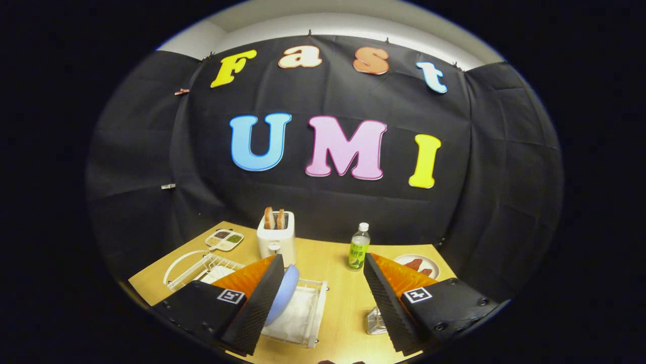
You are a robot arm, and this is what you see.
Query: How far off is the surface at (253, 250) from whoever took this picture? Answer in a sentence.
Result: The depth of the surface at (253, 250) is 0.56 meters.
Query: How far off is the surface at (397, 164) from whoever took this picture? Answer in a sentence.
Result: The depth of the surface at (397, 164) is 0.70 meters.
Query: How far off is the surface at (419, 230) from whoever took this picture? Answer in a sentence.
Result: The depth of the surface at (419, 230) is 0.79 meters.
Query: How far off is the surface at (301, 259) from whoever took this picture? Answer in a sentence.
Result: The depth of the surface at (301, 259) is 0.56 meters.
